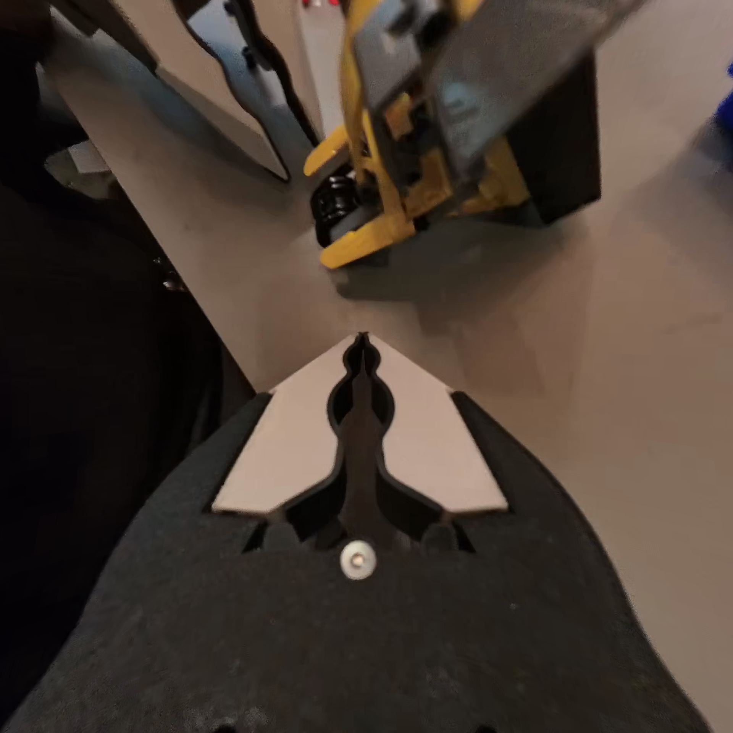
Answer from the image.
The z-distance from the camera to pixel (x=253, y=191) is 18.6 cm.
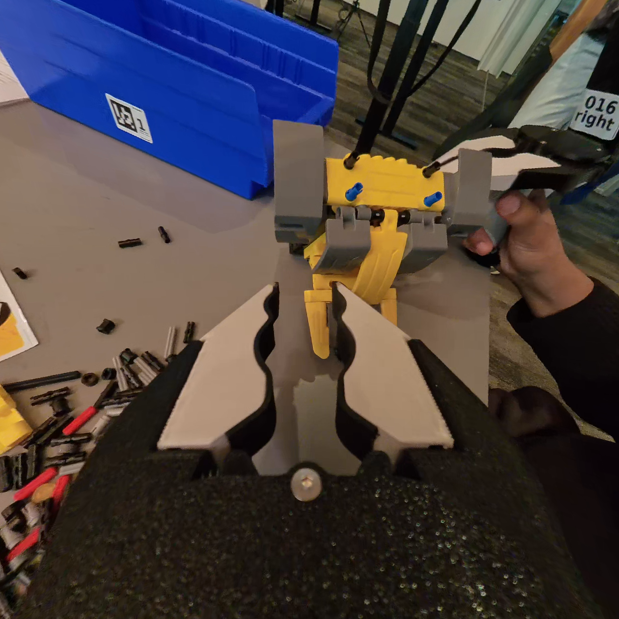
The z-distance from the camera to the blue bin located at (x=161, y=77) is 21.7 cm.
